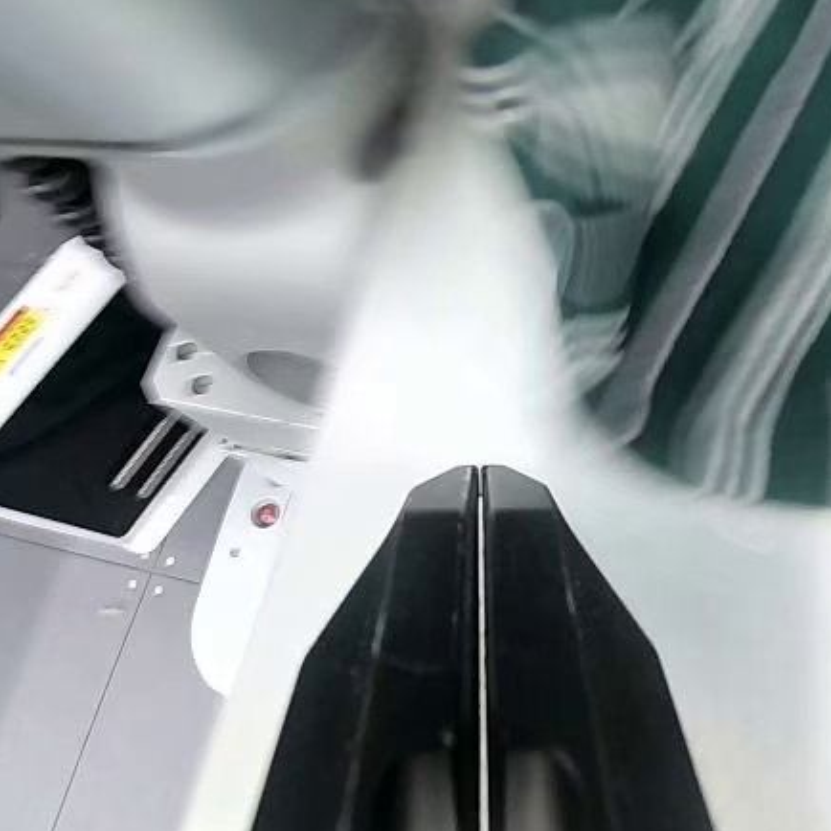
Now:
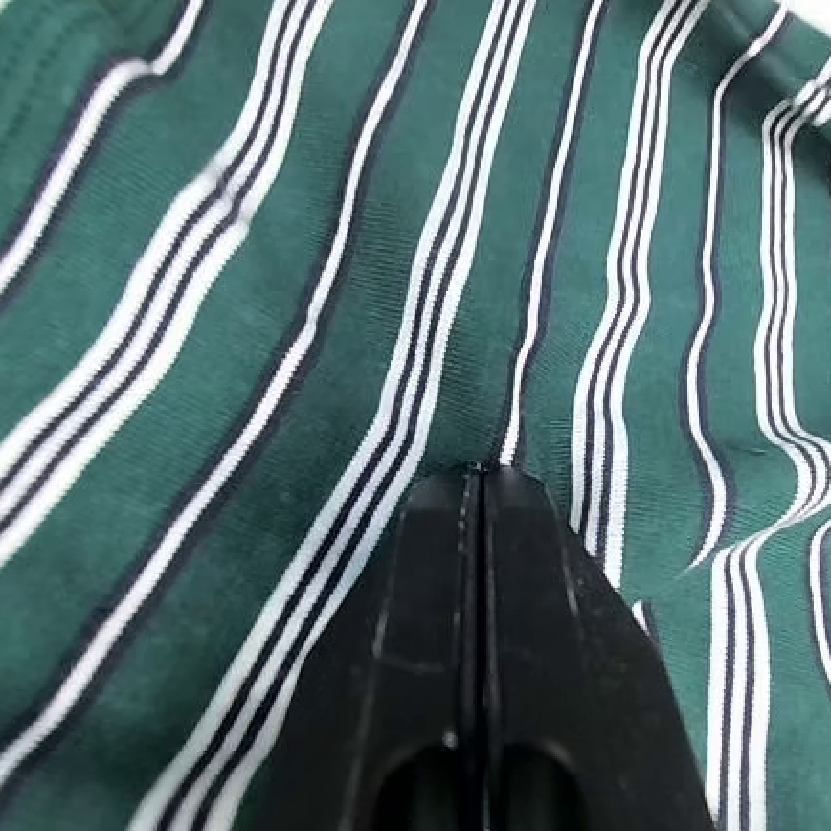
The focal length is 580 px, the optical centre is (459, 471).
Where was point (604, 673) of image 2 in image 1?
on the gripper
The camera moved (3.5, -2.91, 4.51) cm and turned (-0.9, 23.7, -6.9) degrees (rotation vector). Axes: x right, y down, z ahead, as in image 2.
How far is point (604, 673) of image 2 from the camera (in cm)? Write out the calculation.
Match in image 1: it moves with the camera, so can't triangulate
Depth by eye ~ 5.7 cm
